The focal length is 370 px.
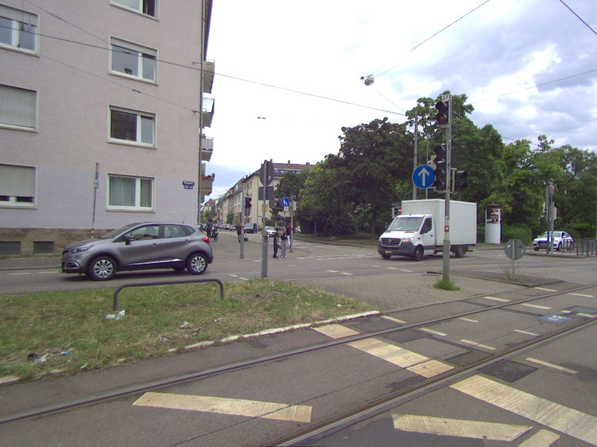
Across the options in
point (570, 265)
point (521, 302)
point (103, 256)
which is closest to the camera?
point (521, 302)

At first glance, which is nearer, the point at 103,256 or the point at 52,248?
the point at 103,256

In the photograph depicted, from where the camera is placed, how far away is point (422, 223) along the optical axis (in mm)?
18072

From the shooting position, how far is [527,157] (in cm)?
4092

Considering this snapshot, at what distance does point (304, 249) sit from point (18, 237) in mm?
15096

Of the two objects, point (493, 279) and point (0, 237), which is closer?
point (493, 279)

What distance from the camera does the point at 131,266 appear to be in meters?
9.99

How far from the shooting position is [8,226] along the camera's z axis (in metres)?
13.8

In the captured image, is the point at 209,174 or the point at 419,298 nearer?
the point at 419,298

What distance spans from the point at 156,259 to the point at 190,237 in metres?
1.16

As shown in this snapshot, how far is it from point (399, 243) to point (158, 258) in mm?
11458

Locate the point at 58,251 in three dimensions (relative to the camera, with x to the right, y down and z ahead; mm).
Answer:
(-9827, 1098, 14828)

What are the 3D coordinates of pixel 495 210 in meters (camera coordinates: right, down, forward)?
(20.28, -1.30, 38.20)

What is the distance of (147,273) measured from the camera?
1036 cm

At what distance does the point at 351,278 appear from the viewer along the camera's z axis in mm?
9848

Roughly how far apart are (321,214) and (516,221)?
21.9 meters

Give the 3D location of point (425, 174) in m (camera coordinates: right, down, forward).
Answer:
(3.24, -1.19, 9.48)

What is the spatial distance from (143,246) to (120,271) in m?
0.85

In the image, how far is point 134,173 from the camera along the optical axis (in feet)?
54.7

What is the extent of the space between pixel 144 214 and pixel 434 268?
498 inches

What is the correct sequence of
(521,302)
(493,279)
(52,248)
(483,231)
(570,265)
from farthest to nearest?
(483,231), (570,265), (52,248), (493,279), (521,302)

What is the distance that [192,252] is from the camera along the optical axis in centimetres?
1098

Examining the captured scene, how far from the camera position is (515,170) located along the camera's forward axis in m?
41.3
